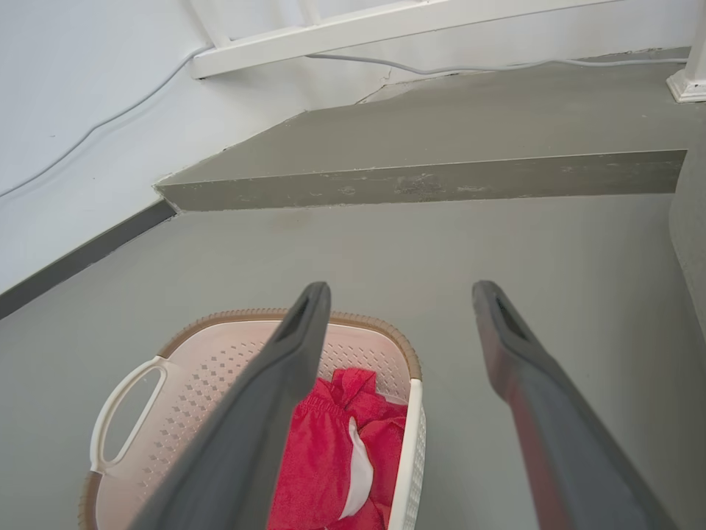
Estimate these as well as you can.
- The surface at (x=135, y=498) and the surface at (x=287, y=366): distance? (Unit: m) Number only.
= 0.365
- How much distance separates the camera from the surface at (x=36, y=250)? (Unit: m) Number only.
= 0.780
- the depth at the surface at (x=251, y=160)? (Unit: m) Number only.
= 0.757
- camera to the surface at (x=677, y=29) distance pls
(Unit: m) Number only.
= 0.526
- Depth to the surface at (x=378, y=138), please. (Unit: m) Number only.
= 0.652
